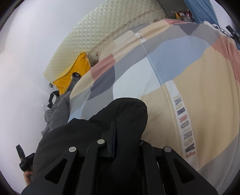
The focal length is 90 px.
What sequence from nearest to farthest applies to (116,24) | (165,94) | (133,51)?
(165,94) → (133,51) → (116,24)

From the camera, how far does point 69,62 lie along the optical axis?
36.02 inches

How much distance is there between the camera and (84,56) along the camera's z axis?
798 mm

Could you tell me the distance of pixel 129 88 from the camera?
0.306 m

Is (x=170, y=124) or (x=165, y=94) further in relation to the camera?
(x=165, y=94)

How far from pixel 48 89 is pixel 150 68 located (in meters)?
1.741

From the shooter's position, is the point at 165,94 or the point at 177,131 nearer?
the point at 177,131

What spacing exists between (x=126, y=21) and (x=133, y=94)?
79.1 cm

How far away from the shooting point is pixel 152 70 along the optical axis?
273 mm

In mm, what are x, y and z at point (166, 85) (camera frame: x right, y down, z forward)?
(128, -39, 221)

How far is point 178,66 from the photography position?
21.7cm

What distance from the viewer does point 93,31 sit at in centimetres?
70.5

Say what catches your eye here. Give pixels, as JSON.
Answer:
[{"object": "garment", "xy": [120, 114]}]

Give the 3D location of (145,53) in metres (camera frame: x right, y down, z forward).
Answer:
(0.111, -0.193, 0.337)

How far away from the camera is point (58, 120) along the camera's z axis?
499 mm

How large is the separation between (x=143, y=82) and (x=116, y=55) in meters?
0.327

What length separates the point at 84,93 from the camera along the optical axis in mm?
547

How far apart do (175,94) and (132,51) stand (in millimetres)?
329
